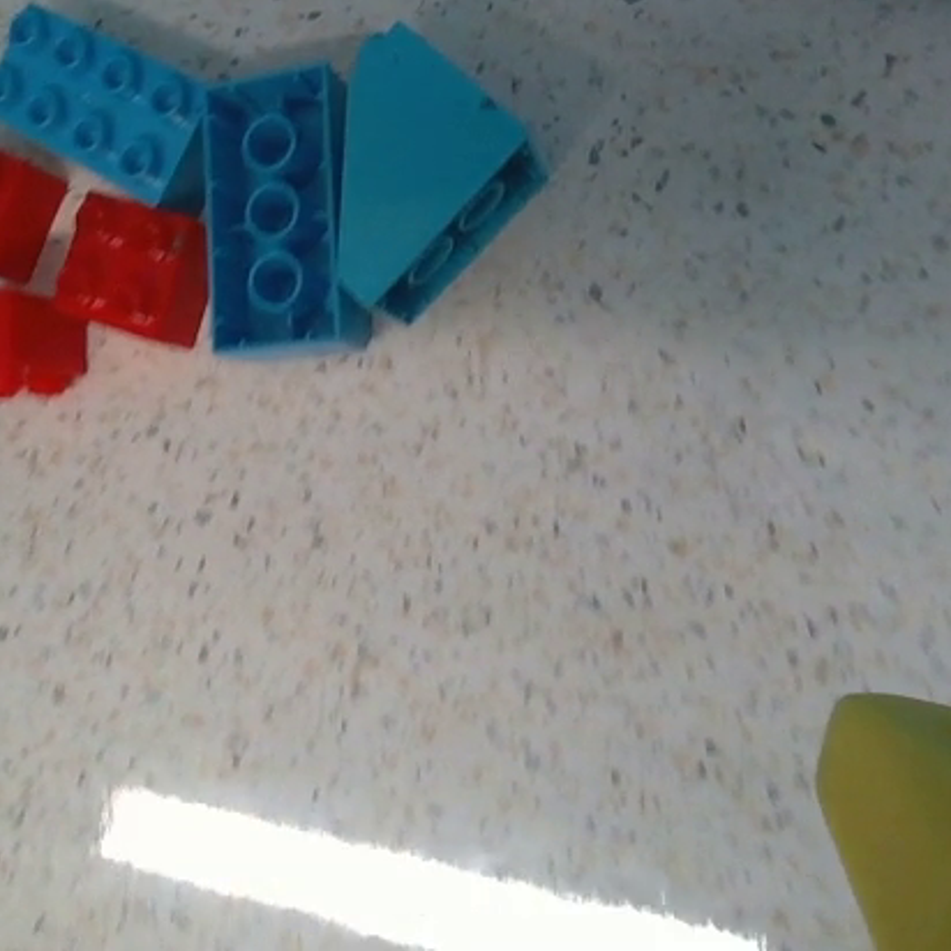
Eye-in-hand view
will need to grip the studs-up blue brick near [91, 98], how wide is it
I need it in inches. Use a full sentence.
A gripper closing on the studs-up blue brick near [91, 98] needs an opening of about 1.2 inches.
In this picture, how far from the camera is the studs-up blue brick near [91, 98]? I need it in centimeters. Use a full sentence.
The distance from the camera to the studs-up blue brick near [91, 98] is 22.6 centimeters.
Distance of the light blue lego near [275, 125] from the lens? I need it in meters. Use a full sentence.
The distance between the lens and the light blue lego near [275, 125] is 0.208 meters.
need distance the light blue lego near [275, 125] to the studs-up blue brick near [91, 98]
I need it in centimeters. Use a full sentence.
Taking depth into account, the light blue lego near [275, 125] and the studs-up blue brick near [91, 98] are 5.3 centimeters apart.
